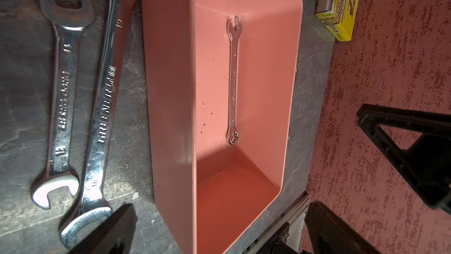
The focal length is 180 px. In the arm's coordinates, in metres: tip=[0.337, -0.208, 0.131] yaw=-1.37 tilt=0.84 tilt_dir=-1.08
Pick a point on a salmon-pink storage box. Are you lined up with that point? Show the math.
Salmon-pink storage box: pixel (219, 181)
Spot straight below the gripper: (130, 142)
Offset right in the image ≈ 0.108 m
Offset up in the image ≈ -0.090 m
Image right, in the arm's axes = (cos(yaw), sin(yaw)) = (cos(-1.37), sin(-1.37)) = (0.199, -0.980)
Image up, in the arm's axes = (-sin(yaw), cos(yaw)) = (0.980, 0.199)
Move = offset right × image right + offset up × image up = 0.108 × (0.199, -0.980) + (-0.090) × (0.980, 0.199) = (-0.067, -0.124) m
Target = tip + move = (0.337, -0.208) + (-0.067, -0.124) = (0.270, -0.332) m
Distance to move = √((-0.067)² + (-0.124)²) = 0.141 m
Lined up (within 0.02 m)? 0.141 ≥ 0.02, so no
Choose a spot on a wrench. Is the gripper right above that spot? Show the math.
Wrench: pixel (69, 21)
Spot straight below the gripper: (130, 142)
Offset right in the image ≈ -0.031 m
Offset up in the image ≈ 0.097 m
Image right, in the arm's axes = (cos(yaw), sin(yaw)) = (cos(-1.37), sin(-1.37)) = (0.199, -0.980)
Image up, in the arm's axes = (-sin(yaw), cos(yaw)) = (0.980, 0.199)
Move = offset right × image right + offset up × image up = -0.031 × (0.199, -0.980) + 0.097 × (0.980, 0.199) = (0.089, 0.050) m
Target = tip + move = (0.337, -0.208) + (0.089, 0.050) = (0.426, -0.158) m
Distance to move = √(0.089² + 0.050²) = 0.102 m
Lined up (within 0.02 m)? 0.102 ≥ 0.02, so no
